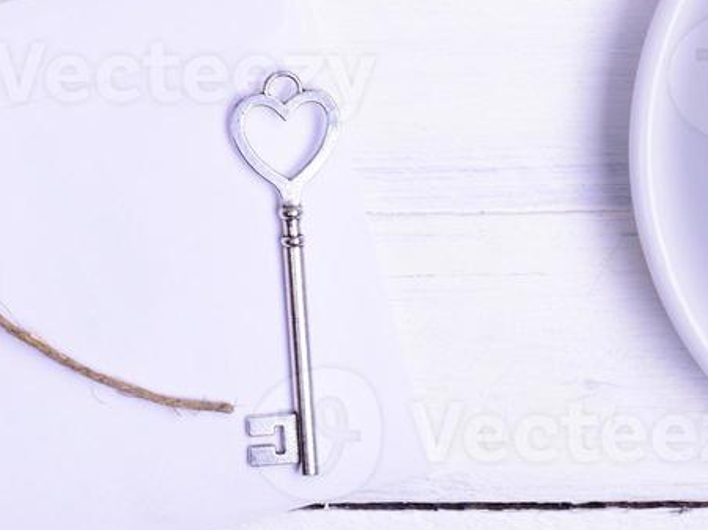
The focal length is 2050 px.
Input: Let me know the length of the silver key at column 296, row 299. No need to be exact. Use a full sentence.
Output: The overall length of the silver key at column 296, row 299 works out to 0.08 m.
